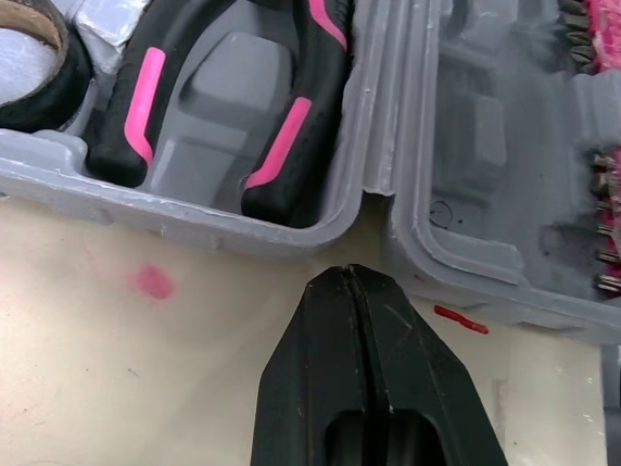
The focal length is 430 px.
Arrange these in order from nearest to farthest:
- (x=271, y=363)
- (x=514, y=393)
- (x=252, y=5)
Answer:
(x=271, y=363)
(x=514, y=393)
(x=252, y=5)

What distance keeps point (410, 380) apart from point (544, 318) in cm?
5.0

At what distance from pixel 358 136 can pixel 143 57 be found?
52 millimetres

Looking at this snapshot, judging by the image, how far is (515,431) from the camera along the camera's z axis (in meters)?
0.096

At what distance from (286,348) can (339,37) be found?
8.0 cm

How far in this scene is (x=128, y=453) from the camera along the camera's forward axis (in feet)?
0.259

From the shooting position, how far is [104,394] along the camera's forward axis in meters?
0.082

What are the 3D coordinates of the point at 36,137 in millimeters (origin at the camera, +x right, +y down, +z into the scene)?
(-54, -19, 84)

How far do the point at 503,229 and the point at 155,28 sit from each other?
3.84 inches

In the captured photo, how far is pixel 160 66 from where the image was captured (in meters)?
0.098

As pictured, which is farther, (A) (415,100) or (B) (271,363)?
(A) (415,100)

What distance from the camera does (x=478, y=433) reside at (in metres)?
0.056

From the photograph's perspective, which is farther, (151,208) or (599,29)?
(599,29)

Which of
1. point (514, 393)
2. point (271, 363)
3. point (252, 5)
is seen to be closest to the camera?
point (271, 363)

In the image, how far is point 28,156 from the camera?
0.084 metres

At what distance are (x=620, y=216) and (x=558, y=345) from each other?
0.124ft

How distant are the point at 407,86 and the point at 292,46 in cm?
3.5

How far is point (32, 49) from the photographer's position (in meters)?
0.099

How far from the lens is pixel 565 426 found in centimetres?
9.9

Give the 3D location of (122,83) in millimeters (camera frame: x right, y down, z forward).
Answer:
(-42, -33, 95)

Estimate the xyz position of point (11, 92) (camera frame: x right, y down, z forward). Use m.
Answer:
(-0.066, -0.031, 0.093)

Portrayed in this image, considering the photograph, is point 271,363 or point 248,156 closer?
point 271,363

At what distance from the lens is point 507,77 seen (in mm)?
126
